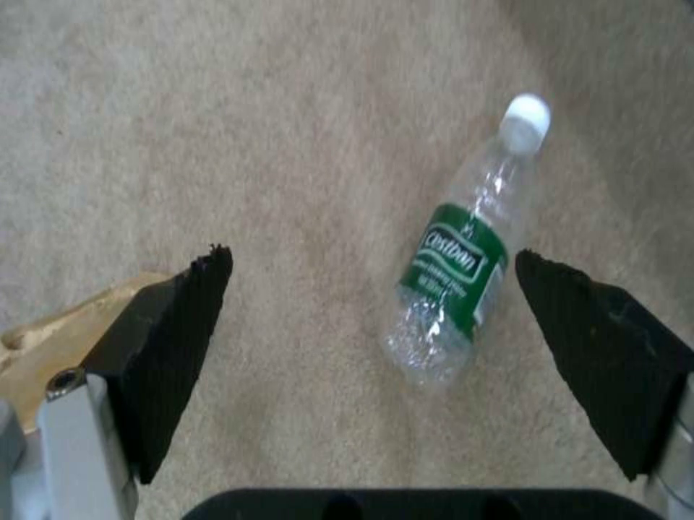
Question: Who is nearer to the camera, the spot at pixel (343, 425) or the spot at pixel (377, 39)?
Answer: spot at pixel (343, 425)

Question: Is it the spot at pixel (421, 120) or the spot at pixel (463, 226) that's closer to the camera?
Answer: spot at pixel (463, 226)

Question: Is the camera closer to the spot at pixel (137, 352) than to the spot at pixel (382, 206)? Answer yes or no.
Answer: Yes.

Question: Depth estimate for the spot at pixel (574, 97), please. Measure in centimetres. Round it. Digits only.
Answer: 30

